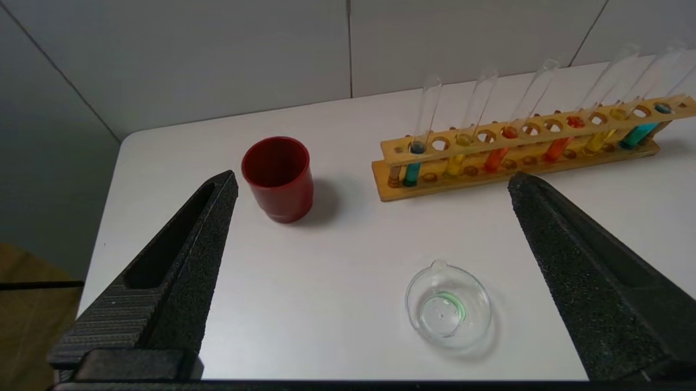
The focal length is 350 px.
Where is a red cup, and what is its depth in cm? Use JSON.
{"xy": [276, 172], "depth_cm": 48.4}
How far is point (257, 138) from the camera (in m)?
0.550
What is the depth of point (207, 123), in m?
0.578
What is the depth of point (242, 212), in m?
0.477
